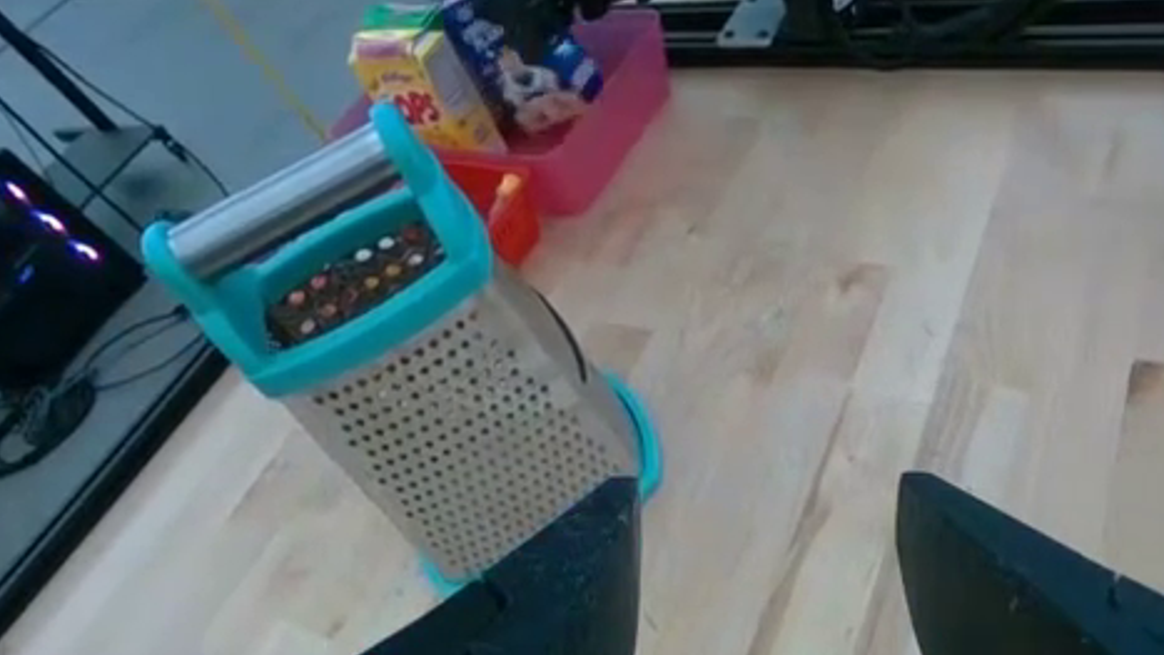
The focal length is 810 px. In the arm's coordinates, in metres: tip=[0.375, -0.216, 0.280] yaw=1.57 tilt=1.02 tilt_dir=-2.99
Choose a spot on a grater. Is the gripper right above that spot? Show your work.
Grater: at (352, 300)
Where the gripper would land: below the picture
Error right in the picture ≈ -0.187 m
Error up in the picture ≈ 0.179 m
Picture right, in the arm's axes = (cos(yaw), sin(yaw)) = (cos(1.57), sin(1.57)) = (0.001, 1.000)
Picture up, in the arm's axes = (-sin(yaw), cos(yaw)) = (-1.000, 0.001)
Move = error right × picture right + error up × picture up = -0.187 × (0.001, 1.000) + 0.179 × (-1.000, 0.001) = (-0.179, -0.187) m
Target = tip + move = (0.375, -0.216) + (-0.179, -0.187) = (0.196, -0.403) m
Distance to move = √((-0.179)² + (-0.187)²) = 0.259 m
Lined up (within 0.02 m)? 0.259 ≥ 0.02, so no
